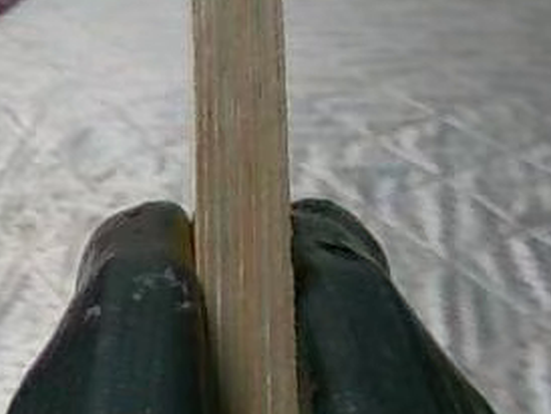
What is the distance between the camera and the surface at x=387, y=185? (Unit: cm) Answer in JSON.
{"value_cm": 78.0}

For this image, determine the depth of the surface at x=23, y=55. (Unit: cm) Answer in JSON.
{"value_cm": 99.6}

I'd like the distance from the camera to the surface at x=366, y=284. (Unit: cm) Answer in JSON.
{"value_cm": 7.5}

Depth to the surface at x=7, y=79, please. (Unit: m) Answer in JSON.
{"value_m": 0.944}

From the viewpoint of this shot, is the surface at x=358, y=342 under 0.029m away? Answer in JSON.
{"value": false}

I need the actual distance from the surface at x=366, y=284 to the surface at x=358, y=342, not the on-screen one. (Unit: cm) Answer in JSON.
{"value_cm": 0.9}

